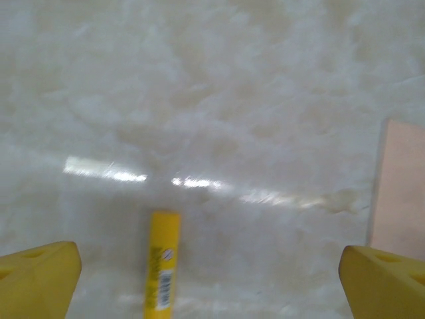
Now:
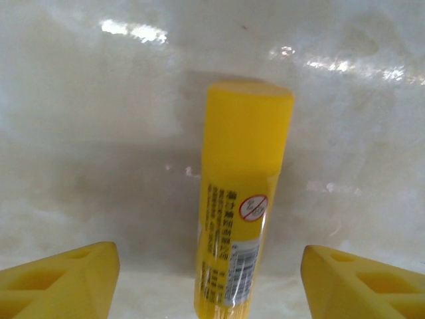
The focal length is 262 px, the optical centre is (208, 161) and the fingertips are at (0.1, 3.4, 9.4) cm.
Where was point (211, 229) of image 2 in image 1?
[151, 267]
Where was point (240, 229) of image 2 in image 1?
[162, 264]
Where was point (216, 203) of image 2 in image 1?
[153, 254]
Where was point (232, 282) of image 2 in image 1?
[160, 293]
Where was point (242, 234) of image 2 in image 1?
[164, 267]
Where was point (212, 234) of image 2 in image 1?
[151, 269]
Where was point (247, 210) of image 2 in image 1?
[165, 255]
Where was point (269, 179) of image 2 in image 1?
[173, 242]
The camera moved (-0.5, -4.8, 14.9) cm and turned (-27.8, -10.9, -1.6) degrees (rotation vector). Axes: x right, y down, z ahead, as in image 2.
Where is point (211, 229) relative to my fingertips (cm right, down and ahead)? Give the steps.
Match in image 1: (151, 267)
Lens distortion: small
Corrected for the turn = (151, 267) rotated by (27.8, 10.9, 1.6) degrees = (204, 133)
Parallax in y = 133 − 229 = -96 px
Pixels from centre = 133 − 161 = -28 px
Depth = (focal length × move down − pixels from centre × move ahead) ÷ parallax = (262 × (-4.8) − (-28) × 14.9) ÷ (-96) = (-1257.6 − (-417.2)) ÷ (-96) = -840.4 ÷ (-96) = 8.8 cm
Right of the camera = (x − centre x) × depth ÷ focal length = (211 − 208) × 8.8 ÷ 262 = 0.1 cm
Down from the camera = (y − centre y) × depth ÷ focal length = (229 − 161) × 8.8 ÷ 262 = 2.3 cm
Offset = (right, down, depth) − fingertips = (0.1, 2.3, 8.8) − (0.1, 3.4, 9.4) = (0.0, -1.1, -0.6) cm
Would the fingertips close on that exact spot? maybe
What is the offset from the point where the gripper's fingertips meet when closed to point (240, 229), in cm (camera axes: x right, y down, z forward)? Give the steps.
Match in image 1: (162, 264)
Lens distortion: small
Corrected for the turn = (162, 264) rotated by (27.8, 10.9, 1.6) degrees = (214, 131)
Parallax in y = 131 − 229 = -98 px
Pixels from centre = 131 − 161 = -30 px
Depth = (focal length × move down − pixels from centre × move ahead) ÷ parallax = (262 × (-4.8) − (-30) × 14.9) ÷ (-98) = (-1257.6 − (-447)) ÷ (-98) = -810.6 ÷ (-98) = 8.3 cm
Right of the camera = (x − centre x) × depth ÷ focal length = (240 − 208) × 8.3 ÷ 262 = 1.0 cm
Down from the camera = (y − centre y) × depth ÷ focal length = (229 − 161) × 8.3 ÷ 262 = 2.2 cm
Offset = (right, down, depth) − fingertips = (1.0, 2.2, 8.3) − (0.1, 3.4, 9.4) = (0.9, -1.2, -1.1) cm
Would the fingertips close on that exact spot? maybe
